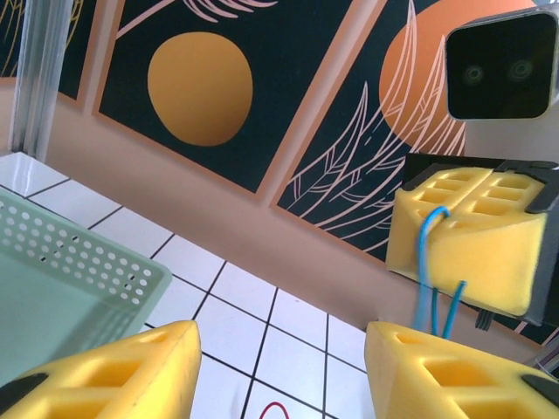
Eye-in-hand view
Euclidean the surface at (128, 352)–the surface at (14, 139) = 70 centimeters.
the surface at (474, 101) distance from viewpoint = 16 centimeters.
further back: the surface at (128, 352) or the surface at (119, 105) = The surface at (119, 105).
